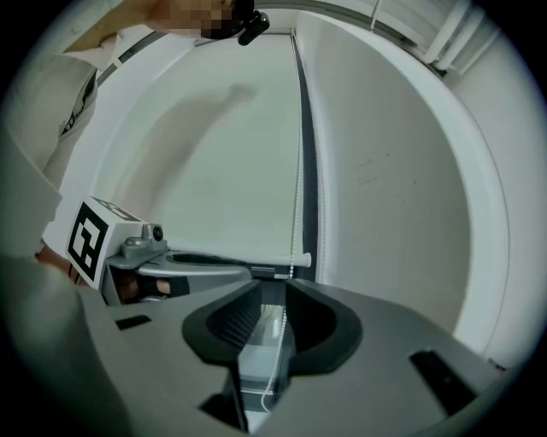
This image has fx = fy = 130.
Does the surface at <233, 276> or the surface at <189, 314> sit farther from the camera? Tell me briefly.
The more distant is the surface at <233, 276>.

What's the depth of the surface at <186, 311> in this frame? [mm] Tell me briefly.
Somewhere near 47 mm.

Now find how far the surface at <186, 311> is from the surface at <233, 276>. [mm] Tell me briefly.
The distance is about 66 mm.

